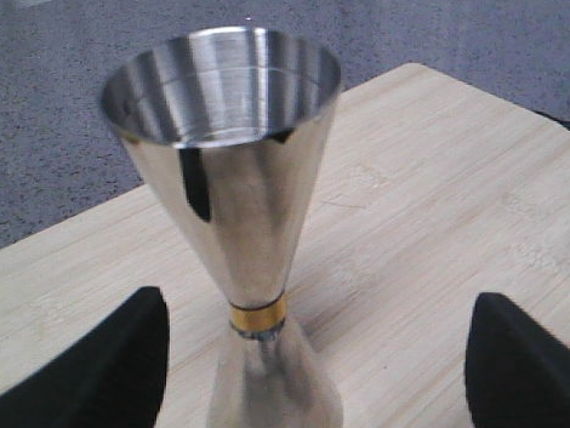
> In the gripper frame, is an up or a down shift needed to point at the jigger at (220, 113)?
Move the gripper up.
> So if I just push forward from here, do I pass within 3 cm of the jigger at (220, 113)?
No
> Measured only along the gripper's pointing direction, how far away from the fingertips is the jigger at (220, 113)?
Estimated 0.029 m.
